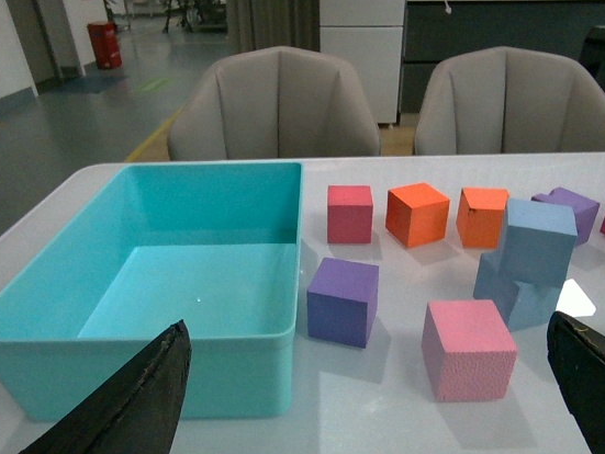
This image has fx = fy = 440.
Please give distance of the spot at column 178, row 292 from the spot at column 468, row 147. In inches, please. roughly 33.1 in
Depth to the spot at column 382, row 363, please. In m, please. roughly 0.418 m
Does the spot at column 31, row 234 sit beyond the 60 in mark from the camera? no
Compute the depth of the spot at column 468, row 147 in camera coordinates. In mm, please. roughly 1085 mm
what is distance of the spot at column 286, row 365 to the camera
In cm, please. roughly 33.5 cm
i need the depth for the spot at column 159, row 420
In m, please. roughly 0.086 m
